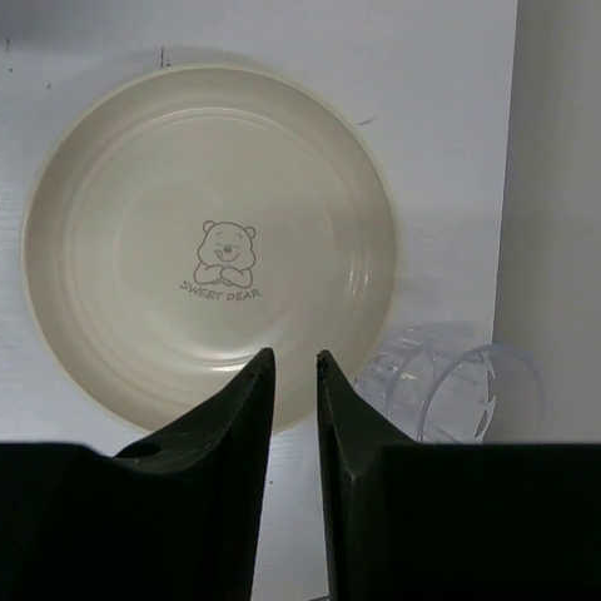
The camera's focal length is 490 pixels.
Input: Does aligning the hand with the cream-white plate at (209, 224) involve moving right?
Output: Nope.
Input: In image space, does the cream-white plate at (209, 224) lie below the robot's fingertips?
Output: Nope.
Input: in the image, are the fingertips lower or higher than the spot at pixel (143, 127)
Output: In the image, the fingertips appear lower than the spot at pixel (143, 127).
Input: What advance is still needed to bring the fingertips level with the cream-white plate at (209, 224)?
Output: It's 12.3 centimetres.
